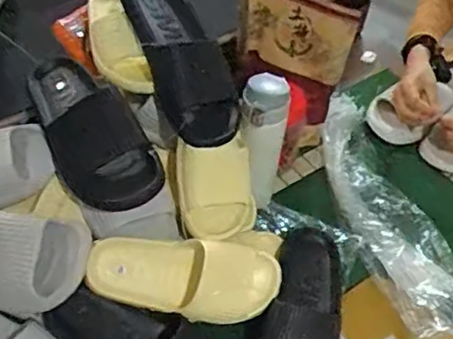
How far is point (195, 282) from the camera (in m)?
0.71
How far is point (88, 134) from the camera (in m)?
0.70
